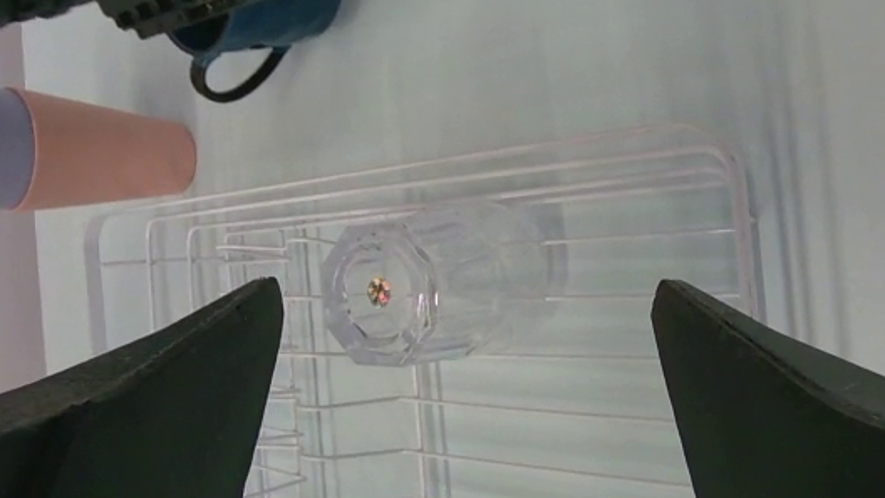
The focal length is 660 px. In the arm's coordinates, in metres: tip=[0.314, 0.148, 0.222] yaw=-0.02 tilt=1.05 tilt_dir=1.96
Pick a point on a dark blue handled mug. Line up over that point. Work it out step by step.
Dark blue handled mug: pixel (272, 22)
Where the gripper would land: (712, 264)
Error right in the image ≈ -0.224 m
Error up in the image ≈ 0.140 m
Image right, in the arm's axes = (cos(yaw), sin(yaw)) = (cos(-0.02), sin(-0.02)) = (1.000, -0.020)
Image up, in the arm's axes = (-sin(yaw), cos(yaw)) = (0.020, 1.000)
Move = error right * image right + error up * image up = -0.224 * (1.000, -0.020) + 0.140 * (0.020, 1.000) = (-0.221, 0.144) m
New position = tip + move = (0.314, 0.148) + (-0.221, 0.144) = (0.093, 0.292) m
Distance to move = sqrt((-0.221)^2 + 0.144^2) = 0.264 m
Lined up already (within 0.02 m)? 0.264 >= 0.02, so no
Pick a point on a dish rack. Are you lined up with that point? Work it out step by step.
Dish rack: pixel (515, 483)
Where the gripper would land: (712, 264)
Error right in the image ≈ -0.113 m
Error up in the image ≈ -0.128 m
Image right, in the arm's axes = (cos(yaw), sin(yaw)) = (cos(-0.02), sin(-0.02)) = (1.000, -0.020)
Image up, in the arm's axes = (-sin(yaw), cos(yaw)) = (0.020, 1.000)
Move = error right * image right + error up * image up = -0.113 * (1.000, -0.020) + (-0.128) * (0.020, 1.000) = (-0.116, -0.126) m
New position = tip + move = (0.314, 0.148) + (-0.116, -0.126) = (0.198, 0.022) m
Distance to move = sqrt((-0.116)^2 + (-0.126)^2) = 0.171 m
Lined up (within 0.02 m)? 0.171 >= 0.02, so no
